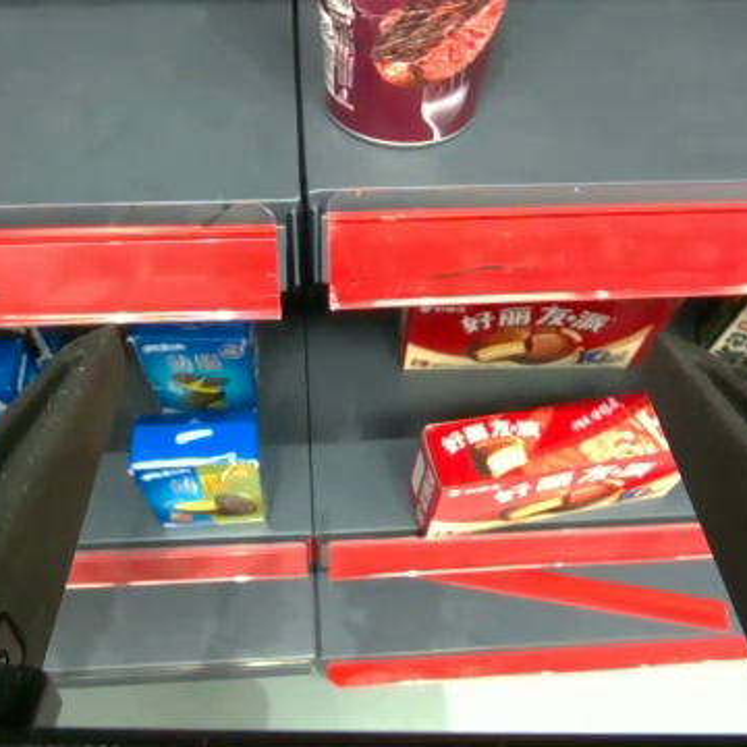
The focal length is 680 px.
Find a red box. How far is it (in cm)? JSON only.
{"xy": [515, 467], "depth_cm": 55.5}
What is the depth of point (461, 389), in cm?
70.4
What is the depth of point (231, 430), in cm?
53.9
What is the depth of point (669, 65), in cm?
36.4
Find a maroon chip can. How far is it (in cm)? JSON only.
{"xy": [405, 44], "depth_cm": 29.0}
